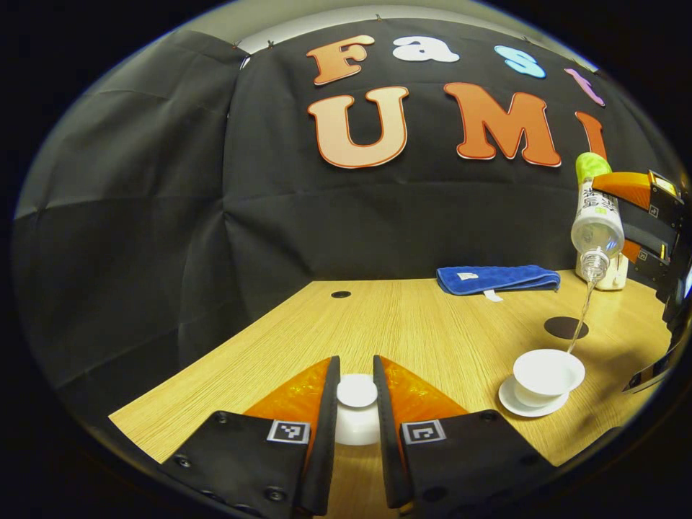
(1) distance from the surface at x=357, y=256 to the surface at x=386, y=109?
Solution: Approximately 540 millimetres.
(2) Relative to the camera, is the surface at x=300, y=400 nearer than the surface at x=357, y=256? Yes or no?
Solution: Yes
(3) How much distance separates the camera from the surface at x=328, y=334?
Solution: Roughly 418 millimetres.
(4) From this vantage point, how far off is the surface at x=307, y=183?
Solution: I'd say 670 millimetres.
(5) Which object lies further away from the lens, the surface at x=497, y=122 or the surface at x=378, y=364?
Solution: The surface at x=497, y=122.
